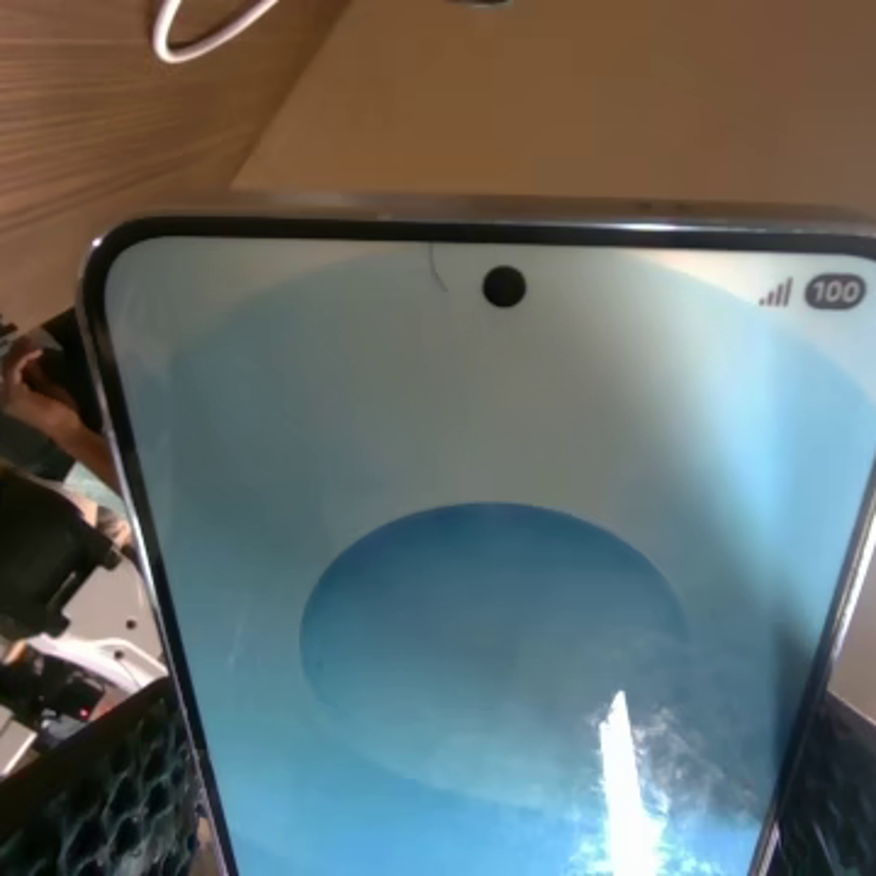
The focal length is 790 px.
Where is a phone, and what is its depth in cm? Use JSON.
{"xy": [507, 429], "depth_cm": 6.8}
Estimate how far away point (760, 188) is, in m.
0.834
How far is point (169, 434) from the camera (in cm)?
6.9
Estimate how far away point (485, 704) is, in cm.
8.2
